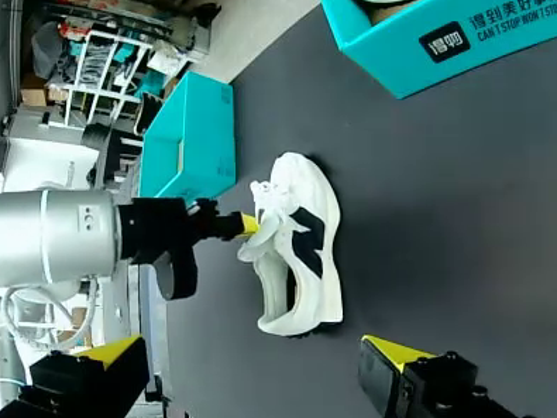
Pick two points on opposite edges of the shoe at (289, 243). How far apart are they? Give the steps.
True size ≈ 13.1 cm
Edge pixels: (242, 245), (331, 243)
Size in the image = √((331 − 242)² + (245 − 243)²) = 89 px
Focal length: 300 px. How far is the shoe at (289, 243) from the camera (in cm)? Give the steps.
Depth = focal length × true size / size in the image = 300 × 13.1 / 89 = 44.2 cm
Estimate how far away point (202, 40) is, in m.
2.87
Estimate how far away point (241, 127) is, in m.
0.69
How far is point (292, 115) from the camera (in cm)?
54.6
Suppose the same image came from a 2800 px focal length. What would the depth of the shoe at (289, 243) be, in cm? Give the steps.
Depth = focal length × true size / size in the image = 2800 × 13.1 / 89 = 412.1 cm
